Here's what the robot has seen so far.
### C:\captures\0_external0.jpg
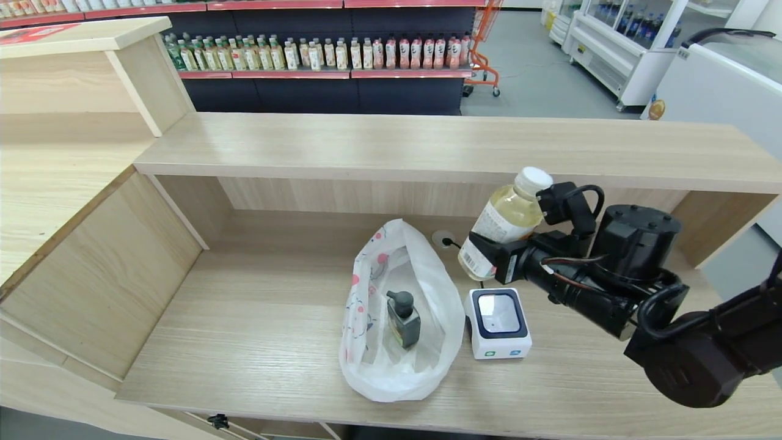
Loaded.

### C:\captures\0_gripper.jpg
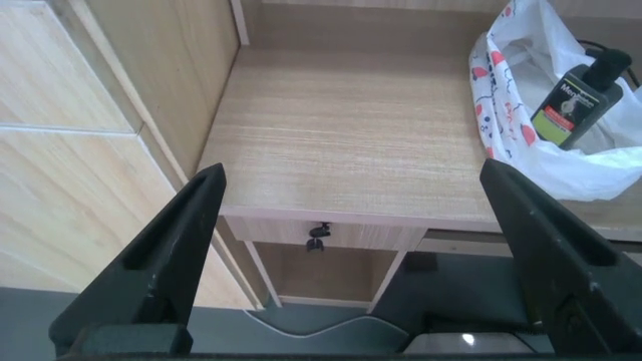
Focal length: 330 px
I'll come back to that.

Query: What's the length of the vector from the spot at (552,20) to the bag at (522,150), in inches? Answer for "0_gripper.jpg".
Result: 10.1
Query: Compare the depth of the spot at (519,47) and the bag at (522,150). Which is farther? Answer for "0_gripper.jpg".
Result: spot at (519,47)
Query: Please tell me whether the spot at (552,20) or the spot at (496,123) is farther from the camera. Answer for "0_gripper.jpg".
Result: spot at (552,20)
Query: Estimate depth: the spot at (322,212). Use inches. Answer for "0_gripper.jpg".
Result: 15.6
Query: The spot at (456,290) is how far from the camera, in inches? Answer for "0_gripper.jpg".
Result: 41.4
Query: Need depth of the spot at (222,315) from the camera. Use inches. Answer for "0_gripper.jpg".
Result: 39.4
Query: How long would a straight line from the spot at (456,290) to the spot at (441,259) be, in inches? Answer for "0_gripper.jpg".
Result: 4.3
